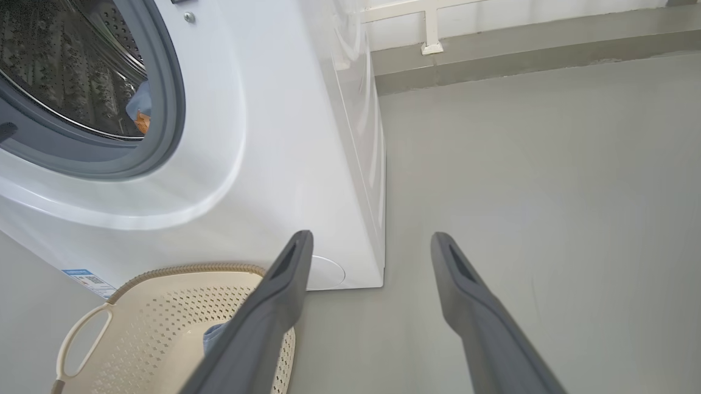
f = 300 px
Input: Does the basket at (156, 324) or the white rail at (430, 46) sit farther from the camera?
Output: The white rail
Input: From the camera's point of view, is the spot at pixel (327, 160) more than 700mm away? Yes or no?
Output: No
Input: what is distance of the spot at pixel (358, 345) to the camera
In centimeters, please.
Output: 44.2cm
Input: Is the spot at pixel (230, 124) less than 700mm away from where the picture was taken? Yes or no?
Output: Yes
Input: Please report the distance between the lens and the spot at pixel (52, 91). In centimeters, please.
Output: 47.2cm
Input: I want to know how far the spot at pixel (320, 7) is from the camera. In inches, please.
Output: 9.9in
